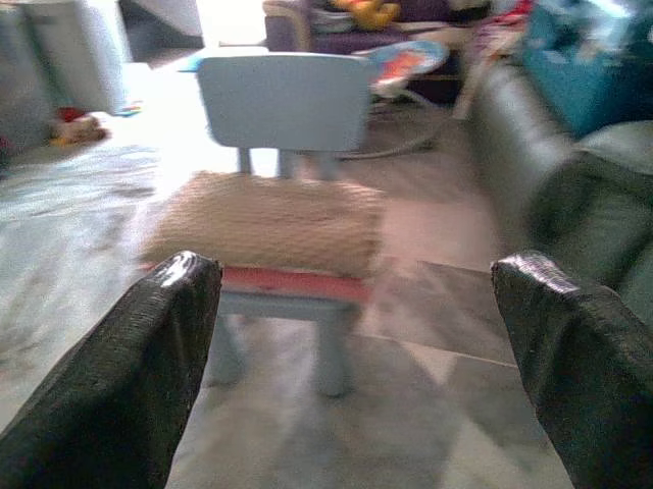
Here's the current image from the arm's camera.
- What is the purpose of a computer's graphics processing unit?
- A graphics processing unit performs many calculations in parallel, chiefly to render images and video.
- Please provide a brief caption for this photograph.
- Small chair in a living area
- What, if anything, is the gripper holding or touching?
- The gripper is open and does not appear to be holding or touching anything.
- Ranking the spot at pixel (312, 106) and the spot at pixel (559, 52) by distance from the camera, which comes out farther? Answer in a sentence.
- Between the spot at pixel (559, 52) and the spot at pixel (312, 106), the one that lies farther from the camera is the spot at pixel (559, 52).
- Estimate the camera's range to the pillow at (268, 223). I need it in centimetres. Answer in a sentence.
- From the lens, the pillow at (268, 223) is about 79.8 cm away.
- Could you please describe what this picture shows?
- The picture shows a slightly blurred indoor room in which two dark gripper fingers frame a small grey chair with a tan, textured item on its seat, with dark upholstered seating to the right and purple seating in the background.
